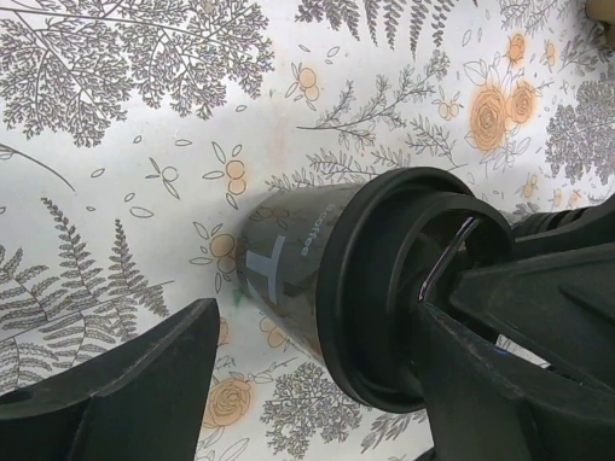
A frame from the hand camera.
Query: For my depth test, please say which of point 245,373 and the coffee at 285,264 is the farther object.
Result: It would be point 245,373.
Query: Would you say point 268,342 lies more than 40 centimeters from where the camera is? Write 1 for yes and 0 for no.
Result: 0
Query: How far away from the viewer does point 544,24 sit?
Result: 35.2 centimeters from the camera.
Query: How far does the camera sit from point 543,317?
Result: That's 15.4 centimeters.
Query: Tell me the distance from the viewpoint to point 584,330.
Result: I'd estimate 15.2 centimeters.
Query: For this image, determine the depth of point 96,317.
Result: It's 20.0 centimeters away.
